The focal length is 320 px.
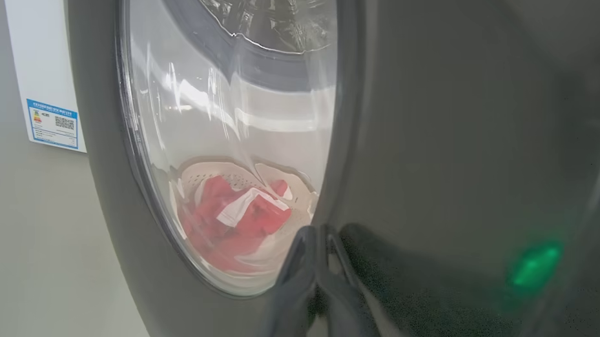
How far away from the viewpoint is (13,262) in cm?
47.3

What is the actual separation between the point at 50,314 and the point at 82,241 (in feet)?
0.42

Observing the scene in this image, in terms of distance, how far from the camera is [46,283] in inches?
18.91

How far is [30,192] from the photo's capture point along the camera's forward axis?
1.789 feet

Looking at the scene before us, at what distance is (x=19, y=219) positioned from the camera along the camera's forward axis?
1.681 feet

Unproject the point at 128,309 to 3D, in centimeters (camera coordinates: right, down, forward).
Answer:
(-29.6, 24.2, 52.1)

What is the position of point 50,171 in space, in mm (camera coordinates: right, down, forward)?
(-458, 5, 584)

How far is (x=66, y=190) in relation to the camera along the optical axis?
22.86 inches

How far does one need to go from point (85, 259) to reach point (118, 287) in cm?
7.3

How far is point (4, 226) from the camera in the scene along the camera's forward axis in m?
0.49

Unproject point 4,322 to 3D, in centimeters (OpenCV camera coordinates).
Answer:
(-42.3, 21.9, 42.3)

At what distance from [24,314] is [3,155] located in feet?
0.93

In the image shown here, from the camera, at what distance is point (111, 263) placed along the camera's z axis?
551 millimetres

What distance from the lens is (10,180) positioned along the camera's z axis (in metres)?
0.54

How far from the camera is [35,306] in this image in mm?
454
